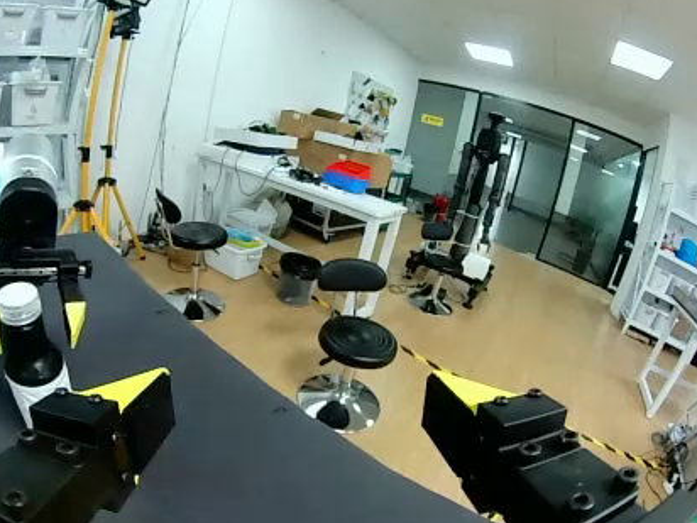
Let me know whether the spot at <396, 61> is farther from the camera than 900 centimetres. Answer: no
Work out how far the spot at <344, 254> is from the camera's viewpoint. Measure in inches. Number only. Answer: 128.3
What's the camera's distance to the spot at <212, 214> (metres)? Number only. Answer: 2.767
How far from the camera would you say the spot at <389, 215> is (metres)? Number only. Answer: 1.873
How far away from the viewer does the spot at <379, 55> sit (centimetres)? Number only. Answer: 425.5
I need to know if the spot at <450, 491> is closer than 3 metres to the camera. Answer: yes
